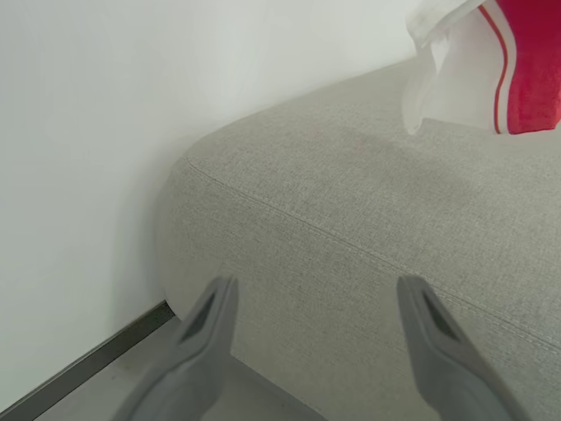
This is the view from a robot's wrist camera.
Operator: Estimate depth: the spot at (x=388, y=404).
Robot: The distance between the lens and the spot at (x=388, y=404) is 35.7cm.
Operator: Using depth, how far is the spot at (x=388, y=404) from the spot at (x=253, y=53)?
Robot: The spot at (x=388, y=404) and the spot at (x=253, y=53) sit about 47.1cm from each other.
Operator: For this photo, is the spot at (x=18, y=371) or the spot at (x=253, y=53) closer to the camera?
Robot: Depth-wise, of the spot at (x=18, y=371) and the spot at (x=253, y=53), the nearer is the spot at (x=18, y=371).
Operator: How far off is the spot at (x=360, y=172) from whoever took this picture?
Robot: The z-distance from the camera to the spot at (x=360, y=172) is 39.4cm.
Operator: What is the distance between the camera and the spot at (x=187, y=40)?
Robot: Along the camera's viewing axis, the spot at (x=187, y=40) is 48.0cm out.
